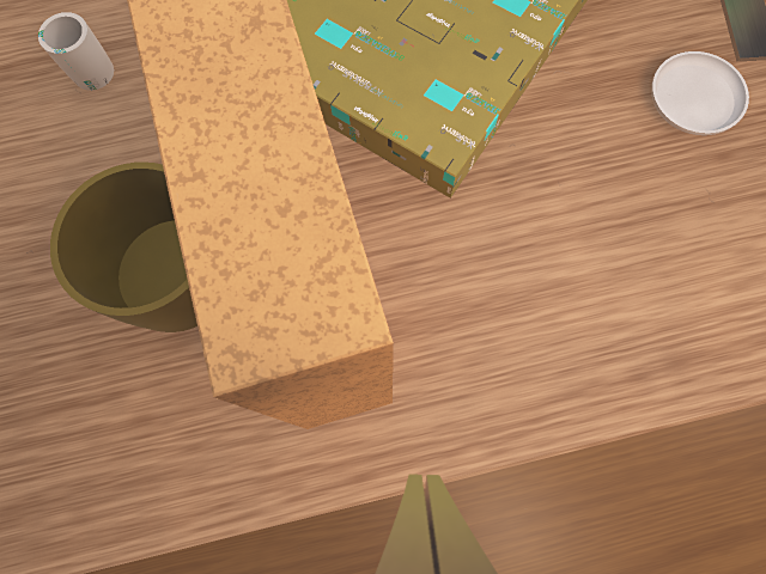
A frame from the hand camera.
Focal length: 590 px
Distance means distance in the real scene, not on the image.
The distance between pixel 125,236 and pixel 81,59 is 123 millimeters.
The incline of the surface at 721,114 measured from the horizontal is 0 deg.
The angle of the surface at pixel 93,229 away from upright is 4 deg.
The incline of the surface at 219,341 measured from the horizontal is 0 deg.
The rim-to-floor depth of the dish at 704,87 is 7 millimeters.
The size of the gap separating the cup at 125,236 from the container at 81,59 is 108 millimeters.
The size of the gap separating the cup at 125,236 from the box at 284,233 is 12 millimeters.
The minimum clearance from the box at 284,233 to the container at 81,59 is 140 millimeters.
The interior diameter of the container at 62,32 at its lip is 25 millimeters.
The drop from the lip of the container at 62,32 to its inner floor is 39 millimeters.
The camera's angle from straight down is 16 deg.
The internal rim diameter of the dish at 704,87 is 59 millimeters.
